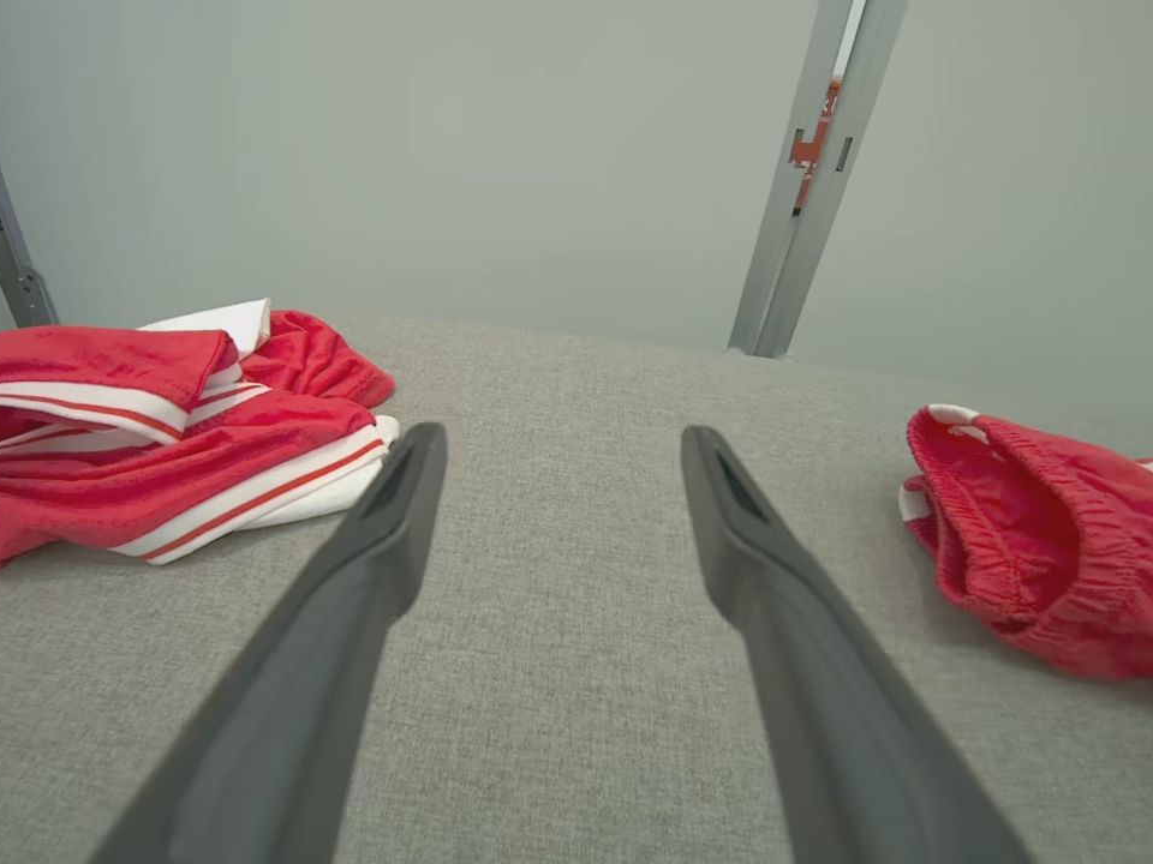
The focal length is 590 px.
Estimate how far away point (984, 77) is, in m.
0.560
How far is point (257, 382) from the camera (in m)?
0.306
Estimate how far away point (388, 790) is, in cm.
17.3
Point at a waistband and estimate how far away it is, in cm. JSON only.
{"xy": [1032, 541], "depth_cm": 21.6}
